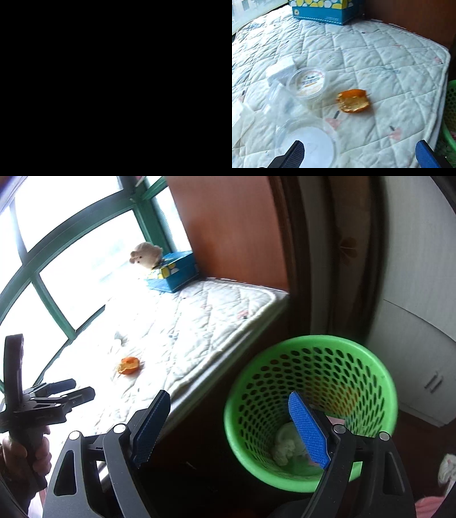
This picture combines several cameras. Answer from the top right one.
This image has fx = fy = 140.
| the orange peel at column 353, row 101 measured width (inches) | 2 |
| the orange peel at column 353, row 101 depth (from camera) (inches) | 8 |
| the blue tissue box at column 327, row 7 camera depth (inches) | 13 |
